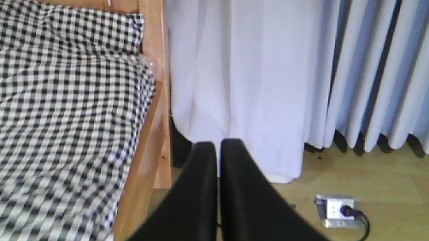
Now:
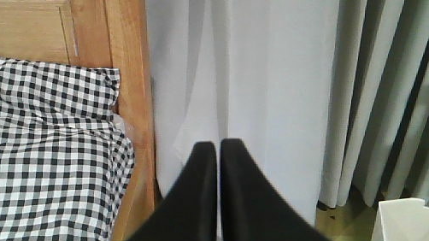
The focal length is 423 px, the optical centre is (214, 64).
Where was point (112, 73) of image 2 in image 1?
[138, 17]
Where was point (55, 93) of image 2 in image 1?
[94, 31]
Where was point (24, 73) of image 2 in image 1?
[70, 15]
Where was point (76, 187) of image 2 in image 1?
[116, 91]
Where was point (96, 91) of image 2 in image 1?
[125, 32]
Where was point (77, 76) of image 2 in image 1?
[111, 19]
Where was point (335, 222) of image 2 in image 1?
[322, 162]
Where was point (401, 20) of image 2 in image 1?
out of view
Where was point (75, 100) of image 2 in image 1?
[109, 37]
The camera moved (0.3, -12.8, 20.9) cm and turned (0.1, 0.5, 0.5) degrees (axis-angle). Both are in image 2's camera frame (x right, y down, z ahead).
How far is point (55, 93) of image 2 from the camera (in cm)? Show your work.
Same point in image 1: (94, 31)
Lens distortion: small
With the camera's turn undone = (94, 31) rotated by (-0.1, -0.5, -0.5) degrees = (90, 33)
Disparity in y = 33 - 93 = -60 px
Pixels from centre = 33 - 64 = -31 px
Depth = (focal length * move down - pixels from centre * move ahead) / disparity = (423 * (-12.8) - (-31) * 20.9) / (-60) = (-5414.4 - (-647.9)) / (-60) = -4766.5 / (-60) = 79.4 cm
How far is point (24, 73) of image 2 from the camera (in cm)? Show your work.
Same point in image 1: (70, 15)
Lens distortion: small
With the camera's turn undone = (70, 15) rotated by (-0.1, -0.5, -0.5) degrees = (65, 17)
Disparity in y = 17 - 73 = -56 px
Pixels from centre = 17 - 64 = -47 px
Depth = (focal length * move down - pixels from centre * move ahead) / disparity = (423 * (-12.8) - (-47) * 20.9) / (-56) = (-5414.4 - (-982.3)) / (-56) = -4432.1 / (-56) = 79.1 cm
